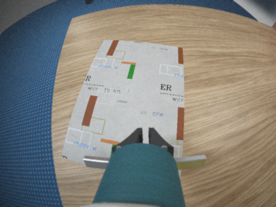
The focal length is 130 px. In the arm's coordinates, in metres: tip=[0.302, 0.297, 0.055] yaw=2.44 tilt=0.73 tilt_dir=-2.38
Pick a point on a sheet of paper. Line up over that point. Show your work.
Sheet of paper: at (128, 99)
Spot straight below the gripper: (144, 141)
Offset right in the picture: about -0.030 m
Offset up in the picture: about 0.077 m
Picture right, in the arm's axes = (cos(yaw), sin(yaw)) = (cos(2.44), sin(2.44)) = (-0.764, 0.645)
Picture up, in the arm's axes = (-sin(yaw), cos(yaw)) = (-0.645, -0.764)
Move = offset right * picture right + offset up * picture up = -0.030 * (-0.764, 0.645) + 0.077 * (-0.645, -0.764) = (-0.027, -0.078) m
New position = tip + move = (0.302, 0.297) + (-0.027, -0.078) = (0.275, 0.219) m
Length of the move = sqrt((-0.027)^2 + (-0.078)^2) = 0.083 m
Lined up already (within 0.02 m)? 0.083 >= 0.02, so no
